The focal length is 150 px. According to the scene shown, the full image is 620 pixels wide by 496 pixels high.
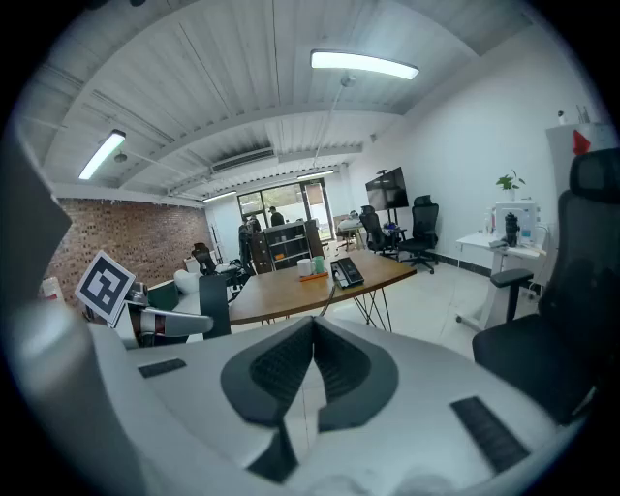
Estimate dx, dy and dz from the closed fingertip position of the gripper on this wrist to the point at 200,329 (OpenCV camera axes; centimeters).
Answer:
(-14.4, 5.8, 4.7)

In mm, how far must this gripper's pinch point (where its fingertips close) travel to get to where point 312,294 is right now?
570

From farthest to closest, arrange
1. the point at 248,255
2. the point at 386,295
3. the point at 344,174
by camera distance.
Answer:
the point at 344,174, the point at 248,255, the point at 386,295

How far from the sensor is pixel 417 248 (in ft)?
5.690

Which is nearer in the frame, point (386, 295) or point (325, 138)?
point (386, 295)

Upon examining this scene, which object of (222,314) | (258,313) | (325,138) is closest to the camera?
(222,314)

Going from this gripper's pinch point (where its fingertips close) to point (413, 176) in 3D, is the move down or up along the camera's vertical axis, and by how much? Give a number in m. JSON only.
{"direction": "up", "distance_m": 1.260}

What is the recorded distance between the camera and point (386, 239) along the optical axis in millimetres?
2324

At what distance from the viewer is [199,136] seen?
1480 mm

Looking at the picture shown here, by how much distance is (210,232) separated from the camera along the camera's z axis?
4541 millimetres

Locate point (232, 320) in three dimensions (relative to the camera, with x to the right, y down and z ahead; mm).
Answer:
(-352, 326, 569)

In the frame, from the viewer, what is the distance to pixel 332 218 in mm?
4784

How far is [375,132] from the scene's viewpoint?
2.615 m

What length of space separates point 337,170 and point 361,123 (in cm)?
227.1

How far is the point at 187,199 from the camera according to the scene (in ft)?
11.462

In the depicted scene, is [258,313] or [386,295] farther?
[386,295]

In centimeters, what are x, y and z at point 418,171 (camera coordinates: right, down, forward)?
(174.2, -122.8, 190.6)

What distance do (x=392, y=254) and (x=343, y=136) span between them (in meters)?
2.770

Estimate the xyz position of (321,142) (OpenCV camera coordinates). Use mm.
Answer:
(209, -2310, 2822)

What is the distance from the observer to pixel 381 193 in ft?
8.600

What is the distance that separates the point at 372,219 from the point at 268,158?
7.405ft

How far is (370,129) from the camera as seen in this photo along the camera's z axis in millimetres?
2490

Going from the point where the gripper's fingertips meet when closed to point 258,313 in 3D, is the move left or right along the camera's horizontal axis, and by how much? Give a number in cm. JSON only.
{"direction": "left", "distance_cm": 23.0}

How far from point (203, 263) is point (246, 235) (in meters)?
1.934

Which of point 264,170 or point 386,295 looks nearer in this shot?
point 386,295

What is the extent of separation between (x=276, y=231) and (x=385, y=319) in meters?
2.072

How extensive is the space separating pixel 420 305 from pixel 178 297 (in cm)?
448.0
